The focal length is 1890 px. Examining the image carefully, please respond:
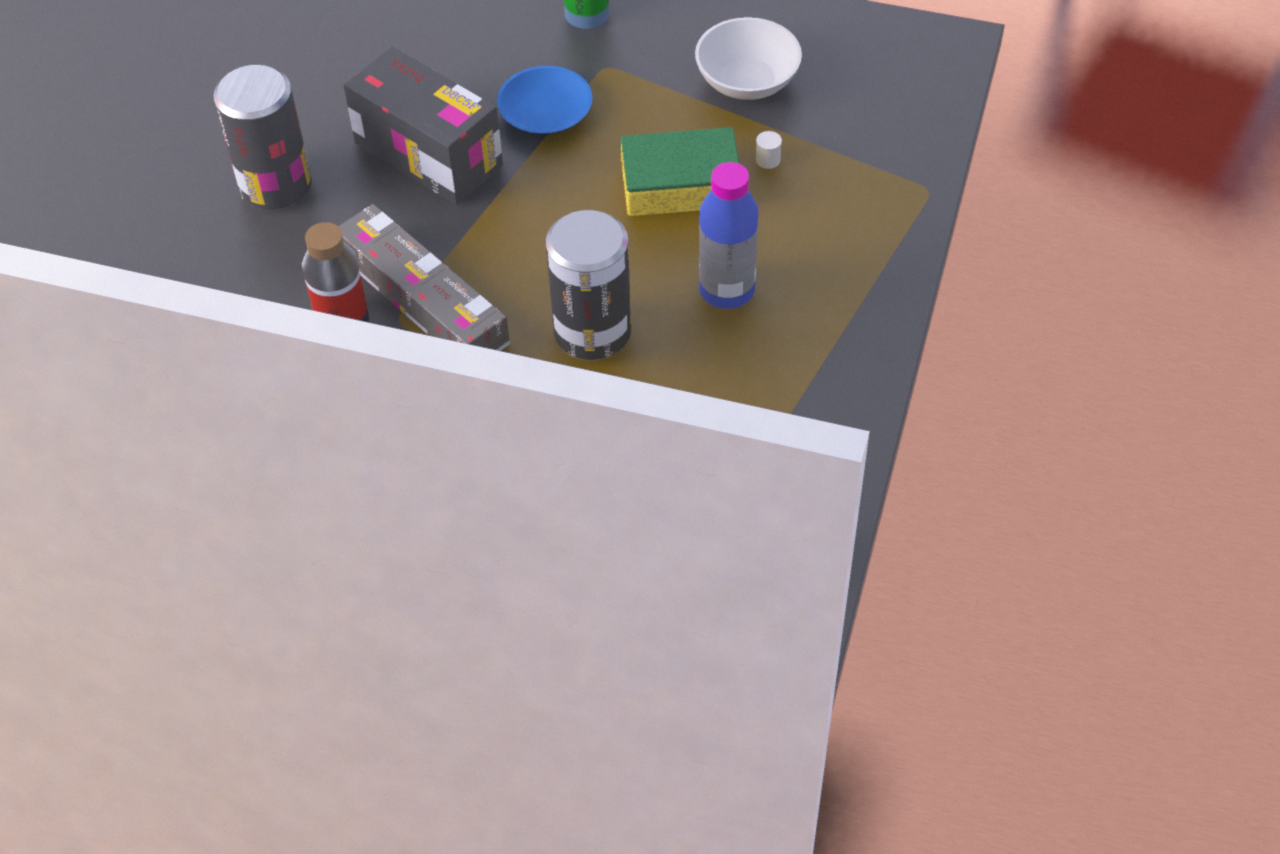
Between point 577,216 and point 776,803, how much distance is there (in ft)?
1.660

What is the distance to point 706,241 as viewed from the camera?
1.568 meters

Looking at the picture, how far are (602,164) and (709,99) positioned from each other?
5.09 inches

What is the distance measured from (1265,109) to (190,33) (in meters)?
1.744

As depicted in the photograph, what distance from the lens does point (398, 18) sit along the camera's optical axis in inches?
72.83

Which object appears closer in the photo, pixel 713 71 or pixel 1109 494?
pixel 713 71

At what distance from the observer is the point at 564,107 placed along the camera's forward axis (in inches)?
69.56

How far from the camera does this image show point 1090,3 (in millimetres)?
3035

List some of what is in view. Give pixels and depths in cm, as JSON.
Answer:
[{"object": "can", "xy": [589, 284], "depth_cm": 150.9}, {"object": "bottle", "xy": [728, 239], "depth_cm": 155.3}]

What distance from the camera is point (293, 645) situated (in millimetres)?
1317

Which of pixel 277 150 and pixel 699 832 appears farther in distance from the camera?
pixel 277 150

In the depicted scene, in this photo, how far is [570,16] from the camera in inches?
72.14

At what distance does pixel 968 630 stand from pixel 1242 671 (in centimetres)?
33.5

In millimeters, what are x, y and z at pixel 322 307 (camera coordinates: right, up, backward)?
(-265, 100, -1580)

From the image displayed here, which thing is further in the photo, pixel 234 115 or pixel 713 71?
pixel 713 71

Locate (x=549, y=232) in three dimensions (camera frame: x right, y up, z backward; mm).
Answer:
(-73, 156, -1519)

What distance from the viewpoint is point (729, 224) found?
1.542 meters

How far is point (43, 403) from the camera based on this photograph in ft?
3.757
